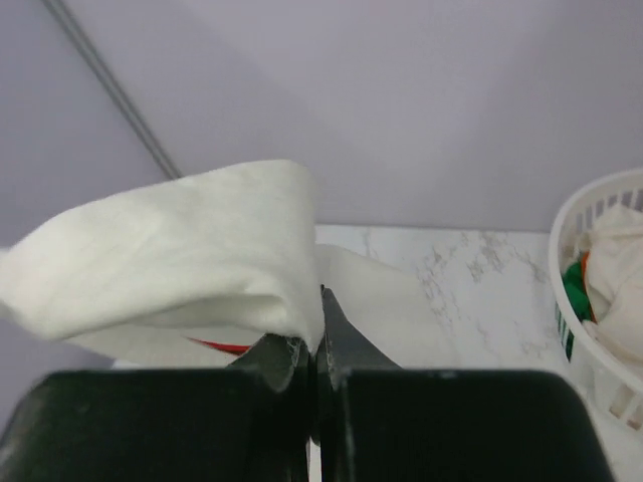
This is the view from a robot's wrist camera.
The estimated depth of the spot at pixel (x=34, y=202) from the camera is 77.8 centimetres.
Out of the spot at pixel (x=366, y=38) and the spot at pixel (x=198, y=156), the one further from the camera is the spot at pixel (x=198, y=156).
The camera is separated from the spot at pixel (x=45, y=159) by 79.1 centimetres.
Looking through the camera, the spot at pixel (x=73, y=174) is about 84.3 centimetres away.
Between the spot at pixel (x=198, y=156) and the spot at pixel (x=366, y=38), the distance is 53.5 centimetres.
The actual distance between the spot at pixel (x=547, y=132) and the spot at pixel (x=73, y=174) is close to 92.4 centimetres.
Along the camera's viewing axis, the spot at pixel (x=547, y=132) is 62.2 centimetres out.
